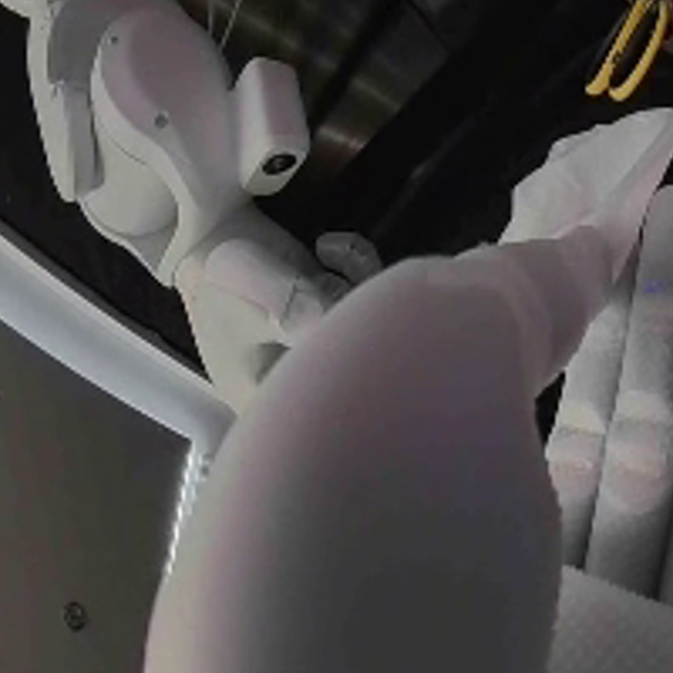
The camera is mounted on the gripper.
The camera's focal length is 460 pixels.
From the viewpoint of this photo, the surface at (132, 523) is 4.4 feet away.
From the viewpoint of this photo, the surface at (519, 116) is 3.2 feet away.
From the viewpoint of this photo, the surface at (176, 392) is 5.3 feet away.
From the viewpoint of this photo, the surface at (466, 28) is 3.5 feet away.
